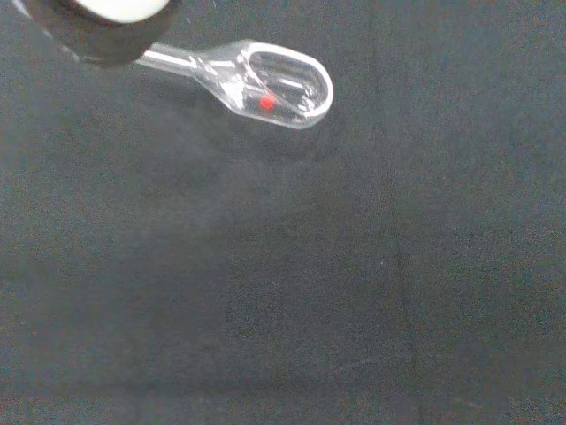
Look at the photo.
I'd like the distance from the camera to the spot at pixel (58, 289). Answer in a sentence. That's 24.6 cm.
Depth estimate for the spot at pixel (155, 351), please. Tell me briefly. About 23.8 cm.
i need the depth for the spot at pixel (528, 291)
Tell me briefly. 26.7 cm.
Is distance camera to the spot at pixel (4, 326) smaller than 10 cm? No
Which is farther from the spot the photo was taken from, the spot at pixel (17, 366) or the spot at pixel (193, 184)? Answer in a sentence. The spot at pixel (193, 184) is the more distant one.
